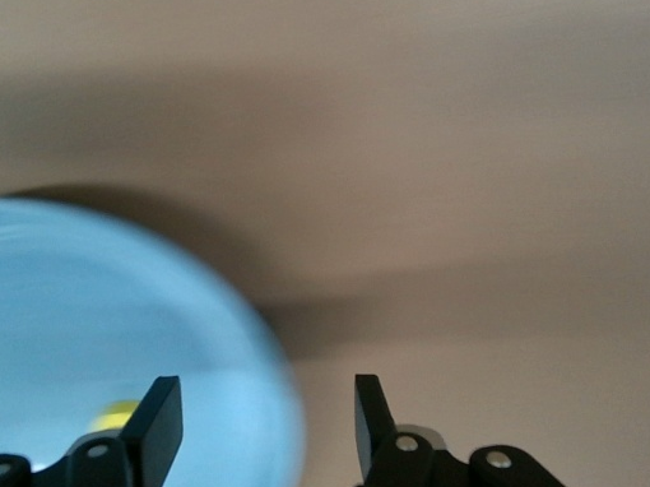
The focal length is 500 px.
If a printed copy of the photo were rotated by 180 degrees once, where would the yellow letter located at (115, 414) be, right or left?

right

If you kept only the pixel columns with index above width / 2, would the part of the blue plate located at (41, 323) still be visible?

no

